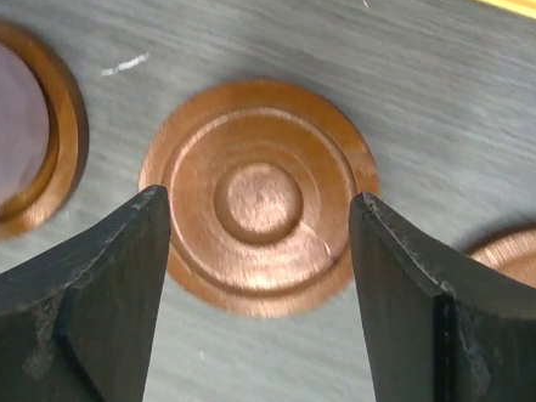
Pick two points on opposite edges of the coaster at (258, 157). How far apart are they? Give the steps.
Physical size ~ 10.8 cm
Edge pixels: (221, 308), (288, 84)
Apparent size = sqrt((288 - 221)**2 + (308 - 84)**2) = 234 px
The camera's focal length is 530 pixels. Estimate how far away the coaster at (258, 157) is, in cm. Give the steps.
Distance = focal length * physical size / apparent size = 530 * 10.8 / 234 = 24.5 cm
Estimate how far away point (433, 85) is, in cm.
22.7
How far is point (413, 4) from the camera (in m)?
0.22
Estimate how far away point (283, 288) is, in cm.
24.0
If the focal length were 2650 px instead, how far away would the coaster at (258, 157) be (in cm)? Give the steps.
Distance = focal length * physical size / apparent size = 2650 * 10.8 / 234 = 122.3 cm
